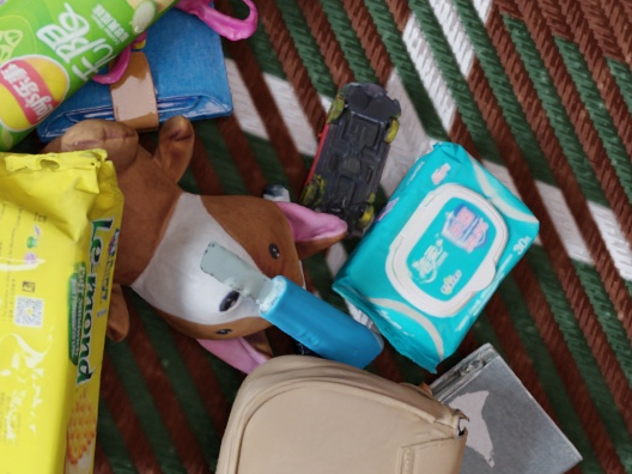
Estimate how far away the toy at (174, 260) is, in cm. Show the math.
Endpoints: (68, 131), (304, 284)
Physical span ≈ 17.3 cm
Span in pixels = sqrt((304 - 68)^2 + (284 - 131)^2) = 281 px
Focal length ≈ 1100 px
Depth = focal length * physical span / span in pixels = 1100 * 17.3 / 281 = 67.7 cm
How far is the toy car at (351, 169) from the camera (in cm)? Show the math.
Endpoints: (376, 84), (334, 215)
Physical span ≈ 9.3 cm
Span in pixels = sqrt((376 - 334)^2 + (215 - 84)^2) = 138 px
Depth = focal length * physical span / span in pixels = 1100 * 9.3 / 138 = 74.1 cm
